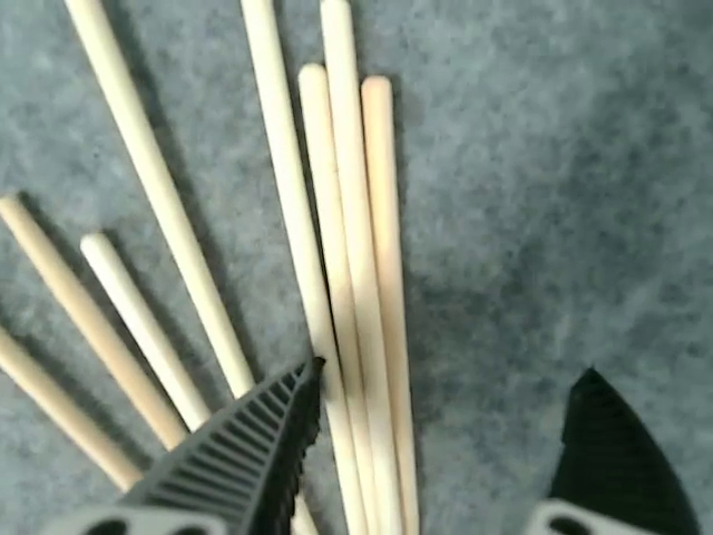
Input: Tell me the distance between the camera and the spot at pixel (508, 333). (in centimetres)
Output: 12.3
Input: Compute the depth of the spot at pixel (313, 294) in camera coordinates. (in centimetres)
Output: 11.7
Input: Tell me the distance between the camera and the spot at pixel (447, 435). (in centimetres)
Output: 13.4
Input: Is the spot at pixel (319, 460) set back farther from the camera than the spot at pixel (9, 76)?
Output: Yes.
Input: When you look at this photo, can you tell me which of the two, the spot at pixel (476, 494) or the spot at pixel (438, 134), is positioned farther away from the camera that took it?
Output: spot at pixel (476, 494)
